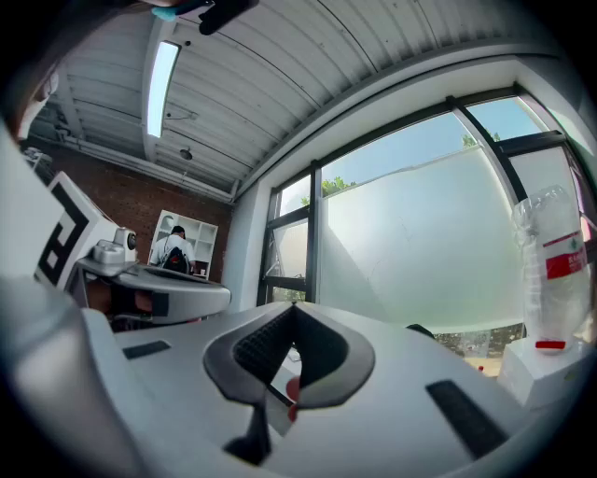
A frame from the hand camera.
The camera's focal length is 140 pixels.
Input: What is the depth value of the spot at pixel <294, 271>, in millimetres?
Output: 1642 mm from the camera.
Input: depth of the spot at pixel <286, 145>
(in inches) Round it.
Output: I'd estimate 61 in.
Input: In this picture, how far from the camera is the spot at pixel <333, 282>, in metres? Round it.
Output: The depth is 1.19 m.
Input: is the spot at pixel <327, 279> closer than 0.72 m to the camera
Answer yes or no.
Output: no
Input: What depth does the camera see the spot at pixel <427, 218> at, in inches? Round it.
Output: 30 in, roughly.
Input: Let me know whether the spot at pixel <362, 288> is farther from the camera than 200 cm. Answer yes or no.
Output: no
